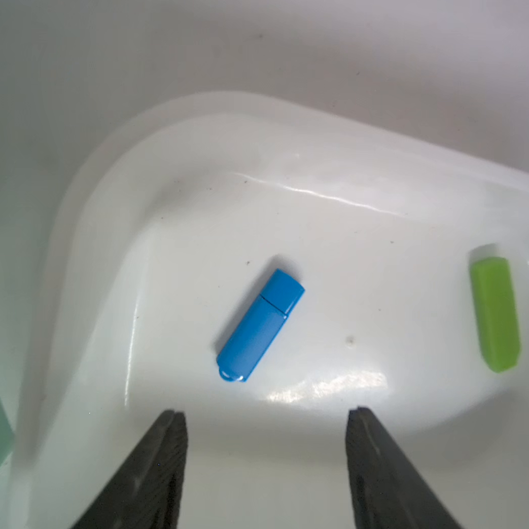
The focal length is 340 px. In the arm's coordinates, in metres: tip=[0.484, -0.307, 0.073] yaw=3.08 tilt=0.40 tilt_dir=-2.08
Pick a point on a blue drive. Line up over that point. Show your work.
Blue drive: at (262, 321)
Spot straight below the gripper: (247, 333)
Error right in the picture ≈ 0.007 m
Error up in the picture ≈ 0.005 m
Picture right, in the arm's axes = (cos(yaw), sin(yaw)) = (cos(3.08), sin(3.08)) = (-0.998, 0.062)
Picture up, in the arm's axes = (-sin(yaw), cos(yaw)) = (-0.062, -0.998)
Move = error right × picture right + error up × picture up = 0.007 × (-0.998, 0.062) + 0.005 × (-0.062, -0.998) = (-0.007, -0.005) m
Target = tip + move = (0.484, -0.307) + (-0.007, -0.005) = (0.477, -0.312) m
Length of the move = √((-0.007)² + (-0.005)²) = 0.009 m
Lined up to begin with (within 0.02 m)? 0.009 < 0.02, so yes
